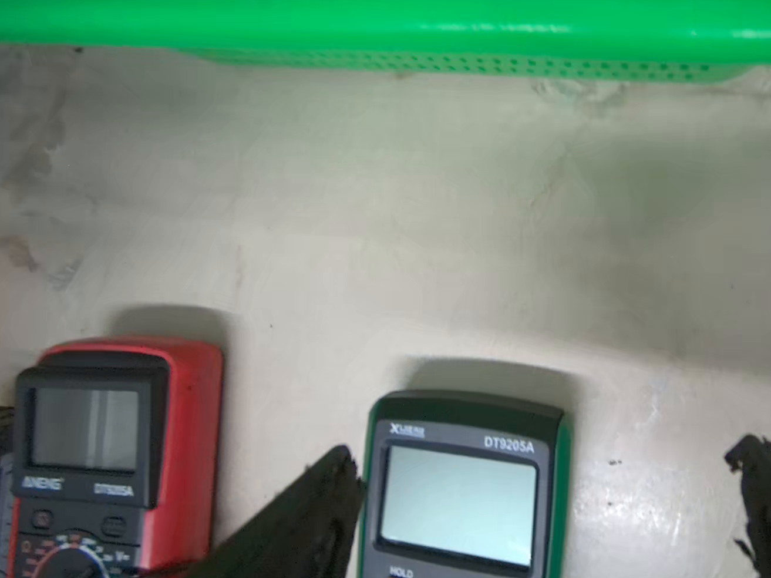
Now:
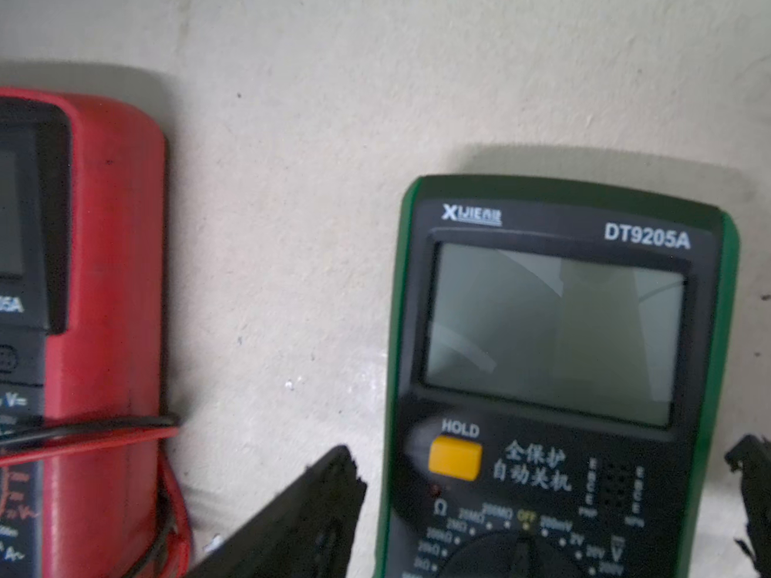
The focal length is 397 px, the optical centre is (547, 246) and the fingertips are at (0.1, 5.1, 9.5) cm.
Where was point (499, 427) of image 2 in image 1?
[425, 571]
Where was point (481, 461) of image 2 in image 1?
out of view
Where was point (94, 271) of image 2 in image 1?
[176, 464]
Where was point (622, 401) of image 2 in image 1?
[501, 551]
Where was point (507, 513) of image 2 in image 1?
out of view
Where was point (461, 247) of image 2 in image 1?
[403, 448]
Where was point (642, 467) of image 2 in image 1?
out of view
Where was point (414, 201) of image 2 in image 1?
[375, 418]
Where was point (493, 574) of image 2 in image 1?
out of view
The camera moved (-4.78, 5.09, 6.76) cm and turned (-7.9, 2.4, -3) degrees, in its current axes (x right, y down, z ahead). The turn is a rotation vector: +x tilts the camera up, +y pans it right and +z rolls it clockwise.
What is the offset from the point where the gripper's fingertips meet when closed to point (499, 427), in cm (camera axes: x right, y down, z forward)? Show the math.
Same point in image 1: (425, 571)
Lens distortion: small
Without the rotation = (425, 571) rotated by (7.9, -2.4, 3) degrees = (405, 486)
Disparity in x = 405 - 499 = -94 px
Pixels from centre = 405 - 547 = -142 px
Depth = (focal length · move right - pixels from centre · move ahead) / disparity = (397 · (-4.78) - (-142) · 6.76) / (-94) = (-1897.66 - (-959.92)) / (-94) = -937.74 / (-94) = 10.0 cm
Right of the camera ≈ -1.2 cm
Down from the camera ≈ 4.3 cm
Offset = (right, down, depth) - fingertips = (-1.2, 4.3, 10.0) - (0.1, 5.1, 9.5) = (-1.3, -0.8, 0.5) cm
Is that point where the fingertips would close? maybe
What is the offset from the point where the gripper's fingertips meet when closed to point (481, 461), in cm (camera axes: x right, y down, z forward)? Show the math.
Same point in image 1: out of view, so can't triangulate
Estimated depth ≈ 10.0 cm
Right of the camera ≈ -1.7 cm
Down from the camera ≈ 5.1 cm
Offset = (right, down, depth) - fingertips = (-1.7, 5.1, 10.0) - (0.1, 5.1, 9.5) = (-1.8, 0.0, 0.5) cm
Is that point where the fingertips would close? yes
